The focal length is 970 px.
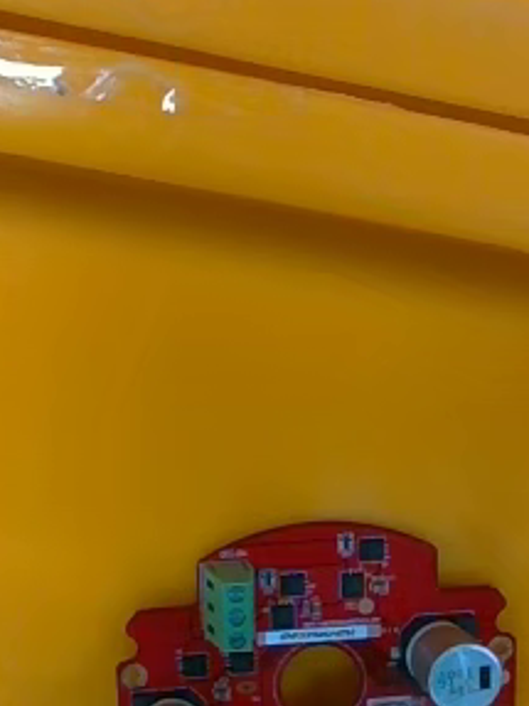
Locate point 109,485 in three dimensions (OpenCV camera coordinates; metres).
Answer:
(-0.033, 0.029, 0.205)

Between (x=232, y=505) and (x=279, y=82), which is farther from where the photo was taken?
(x=232, y=505)

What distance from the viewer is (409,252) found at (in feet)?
0.68

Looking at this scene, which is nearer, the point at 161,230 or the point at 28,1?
the point at 28,1

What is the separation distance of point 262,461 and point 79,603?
5.2 cm

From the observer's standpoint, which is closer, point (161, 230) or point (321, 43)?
point (321, 43)

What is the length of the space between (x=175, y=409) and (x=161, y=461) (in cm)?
1.2

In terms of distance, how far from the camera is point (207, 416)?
20.6cm

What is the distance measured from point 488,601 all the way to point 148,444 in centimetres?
8.7

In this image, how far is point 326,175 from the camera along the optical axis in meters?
0.13

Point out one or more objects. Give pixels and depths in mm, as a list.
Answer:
- circuit board (316, 704): 224 mm

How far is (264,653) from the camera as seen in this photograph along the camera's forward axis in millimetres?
215

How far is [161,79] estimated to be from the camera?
0.13 metres

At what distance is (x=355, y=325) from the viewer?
208 millimetres

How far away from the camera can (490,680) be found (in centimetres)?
21.3

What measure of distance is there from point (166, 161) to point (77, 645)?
127 mm

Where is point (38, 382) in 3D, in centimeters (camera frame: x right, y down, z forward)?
(-4.7, 0.6, 19.6)

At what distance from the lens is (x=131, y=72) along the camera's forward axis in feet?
0.41
